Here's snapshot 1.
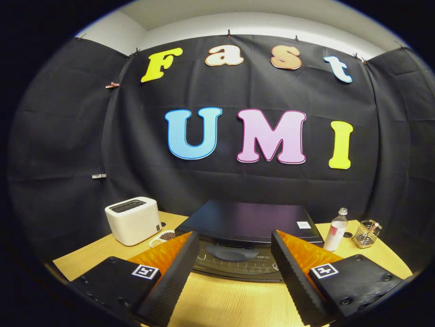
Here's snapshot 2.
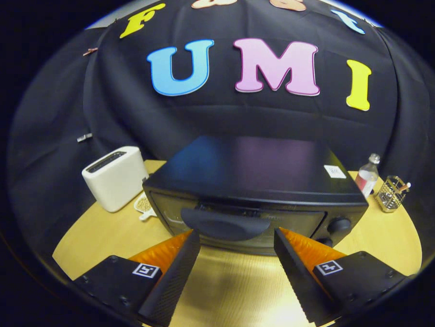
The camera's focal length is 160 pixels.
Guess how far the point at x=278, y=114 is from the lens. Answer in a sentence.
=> In this image, the depth of the point at x=278, y=114 is roughly 64.7 cm.
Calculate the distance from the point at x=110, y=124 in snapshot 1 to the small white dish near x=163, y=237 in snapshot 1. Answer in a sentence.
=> Measured point to point, the point at x=110, y=124 in snapshot 1 and the small white dish near x=163, y=237 in snapshot 1 are 97.3 cm apart.
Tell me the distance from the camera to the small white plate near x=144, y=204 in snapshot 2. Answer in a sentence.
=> Measured from the camera, the small white plate near x=144, y=204 in snapshot 2 is 43.8 cm away.
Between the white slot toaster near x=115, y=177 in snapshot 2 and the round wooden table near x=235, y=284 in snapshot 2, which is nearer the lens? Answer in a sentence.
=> Between the round wooden table near x=235, y=284 in snapshot 2 and the white slot toaster near x=115, y=177 in snapshot 2, the one more in the foreground is the round wooden table.
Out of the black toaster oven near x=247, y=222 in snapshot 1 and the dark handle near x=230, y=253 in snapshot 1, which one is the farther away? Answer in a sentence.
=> Of the black toaster oven near x=247, y=222 in snapshot 1 and the dark handle near x=230, y=253 in snapshot 1, the camera is farther from the black toaster oven.
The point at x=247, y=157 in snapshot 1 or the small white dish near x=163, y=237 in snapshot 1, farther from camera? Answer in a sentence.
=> Seen from the camera, of the point at x=247, y=157 in snapshot 1 and the small white dish near x=163, y=237 in snapshot 1 the further one is the point at x=247, y=157 in snapshot 1.
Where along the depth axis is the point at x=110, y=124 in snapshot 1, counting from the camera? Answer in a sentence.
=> Judging by eye, the point at x=110, y=124 in snapshot 1 is 94.3 cm from the camera.
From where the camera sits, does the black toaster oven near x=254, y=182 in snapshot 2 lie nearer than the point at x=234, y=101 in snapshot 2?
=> yes
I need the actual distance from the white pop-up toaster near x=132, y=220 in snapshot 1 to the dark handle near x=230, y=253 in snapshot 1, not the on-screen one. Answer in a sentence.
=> The dark handle near x=230, y=253 in snapshot 1 lies at a distance from the white pop-up toaster near x=132, y=220 in snapshot 1 of about 39.2 cm.
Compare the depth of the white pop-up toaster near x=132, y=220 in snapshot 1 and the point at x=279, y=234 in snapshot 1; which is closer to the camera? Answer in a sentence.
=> Depth-wise, of the white pop-up toaster near x=132, y=220 in snapshot 1 and the point at x=279, y=234 in snapshot 1, the nearer is the point at x=279, y=234 in snapshot 1.
